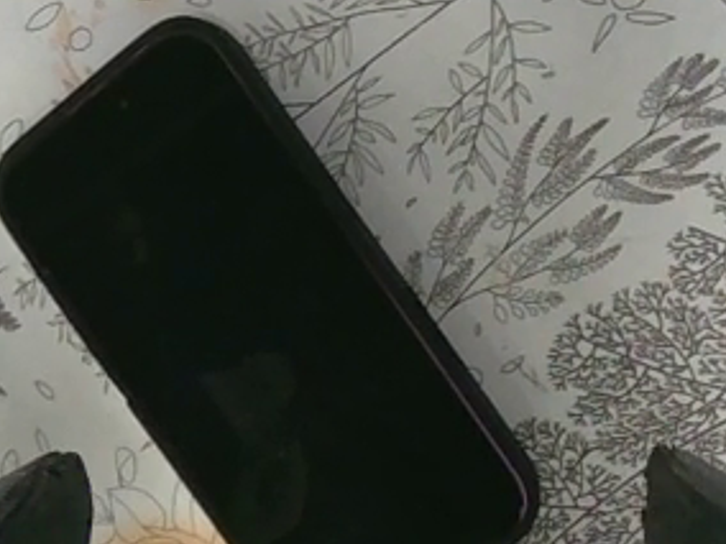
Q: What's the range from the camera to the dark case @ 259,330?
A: Roughly 27.0 centimetres.
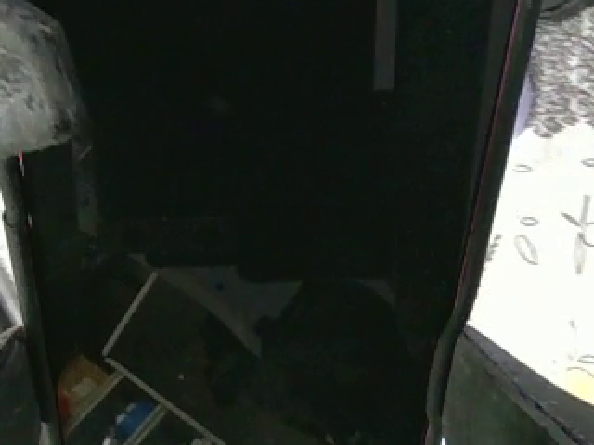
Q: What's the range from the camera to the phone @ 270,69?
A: Roughly 11.0 centimetres.
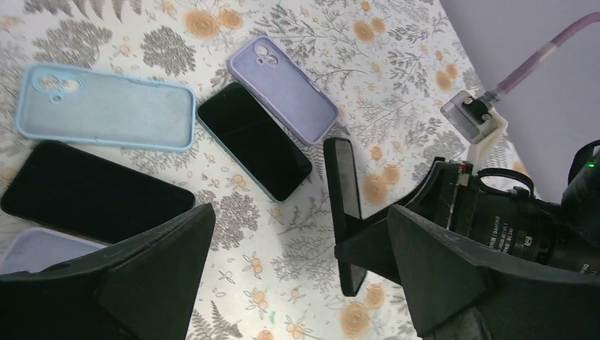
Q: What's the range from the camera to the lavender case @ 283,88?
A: Roughly 40.2 centimetres.
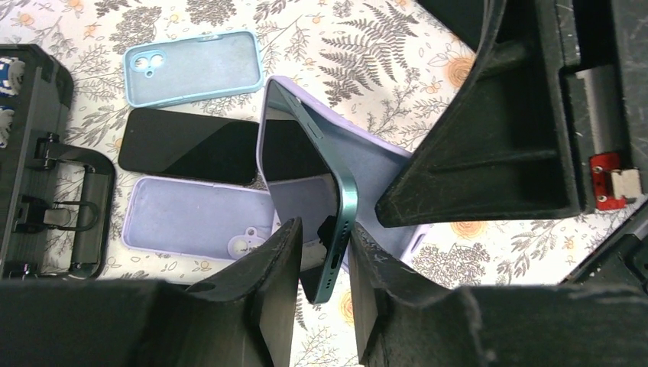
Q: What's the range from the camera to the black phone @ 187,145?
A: Roughly 34.8 centimetres.
